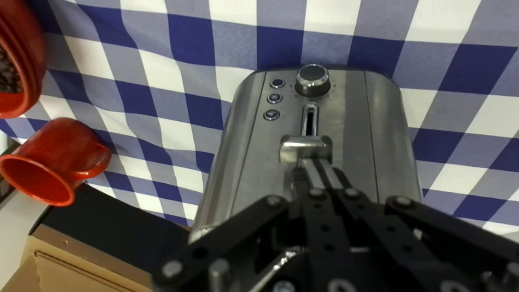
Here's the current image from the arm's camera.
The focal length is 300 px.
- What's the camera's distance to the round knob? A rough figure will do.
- 0.21 metres
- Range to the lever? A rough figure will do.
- 0.17 metres
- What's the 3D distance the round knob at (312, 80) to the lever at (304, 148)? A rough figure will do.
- 0.07 metres
